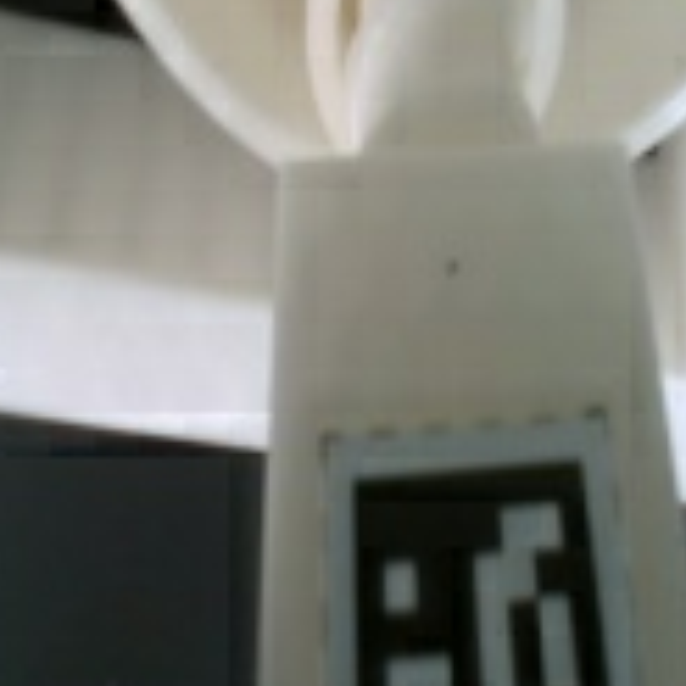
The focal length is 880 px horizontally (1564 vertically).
Question: Along the viewing direction, how far away is the surface at column 108, row 644?
Answer: 22.9 centimeters.

Question: distance from camera to the surface at column 164, row 281?
Answer: 12.9 centimeters.

Question: Could you work out the distance between the surface at column 86, row 359 and the surface at column 621, row 41?
Answer: 8.3 centimeters.

Question: How far is the surface at column 220, row 64 from me, looking through this camera?
Answer: 11.5 centimeters.

